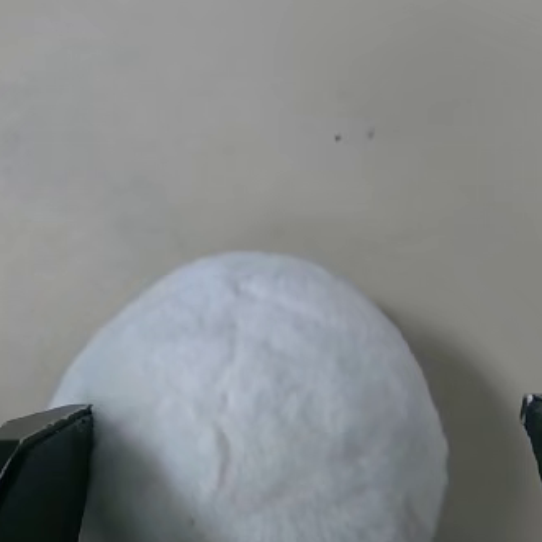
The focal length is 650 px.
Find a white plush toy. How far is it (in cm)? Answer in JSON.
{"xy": [271, 459], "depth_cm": 9.4}
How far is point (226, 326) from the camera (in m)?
0.105
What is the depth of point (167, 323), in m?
0.105
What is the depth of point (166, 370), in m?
0.102
